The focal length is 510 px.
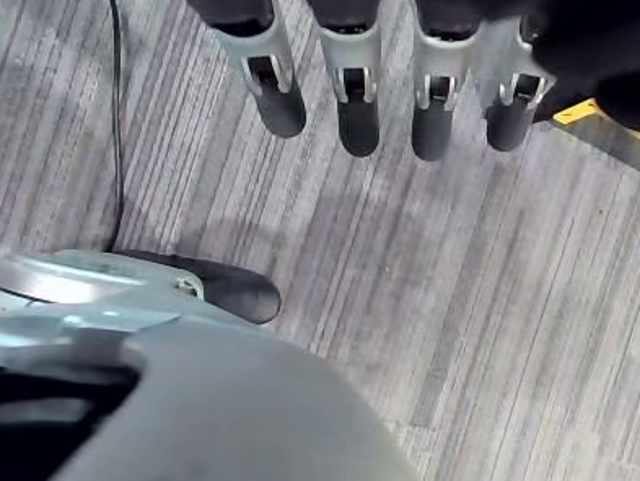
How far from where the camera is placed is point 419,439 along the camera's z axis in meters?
0.68

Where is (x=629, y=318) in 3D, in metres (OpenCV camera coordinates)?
(0.501, 0.126, 0.752)

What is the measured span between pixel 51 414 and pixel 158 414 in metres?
0.04

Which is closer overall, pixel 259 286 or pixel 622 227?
pixel 259 286

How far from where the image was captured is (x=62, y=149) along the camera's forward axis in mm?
573

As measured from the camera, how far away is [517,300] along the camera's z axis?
2.299 ft

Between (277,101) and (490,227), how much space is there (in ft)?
1.92

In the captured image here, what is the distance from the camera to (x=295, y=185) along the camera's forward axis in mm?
623

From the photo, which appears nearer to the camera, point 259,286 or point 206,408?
point 206,408

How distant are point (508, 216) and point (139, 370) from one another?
64.2 centimetres

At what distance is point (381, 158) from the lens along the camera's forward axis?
0.64 m

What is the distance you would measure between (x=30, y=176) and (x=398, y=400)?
1.612 ft

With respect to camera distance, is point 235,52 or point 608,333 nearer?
point 235,52

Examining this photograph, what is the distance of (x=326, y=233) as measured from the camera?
63.4 cm

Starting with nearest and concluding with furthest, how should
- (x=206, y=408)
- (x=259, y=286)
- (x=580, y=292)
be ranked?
1. (x=206, y=408)
2. (x=259, y=286)
3. (x=580, y=292)

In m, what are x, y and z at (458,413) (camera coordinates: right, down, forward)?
(0.197, 0.249, 0.691)

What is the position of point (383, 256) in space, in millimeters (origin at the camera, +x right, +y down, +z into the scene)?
(82, 22, 652)

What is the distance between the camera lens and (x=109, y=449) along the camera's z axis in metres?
0.09

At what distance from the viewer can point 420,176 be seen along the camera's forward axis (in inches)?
25.84

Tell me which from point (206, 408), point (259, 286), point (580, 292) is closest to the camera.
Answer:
point (206, 408)

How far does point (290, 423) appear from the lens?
4.21 inches

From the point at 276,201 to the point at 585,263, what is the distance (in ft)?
1.55
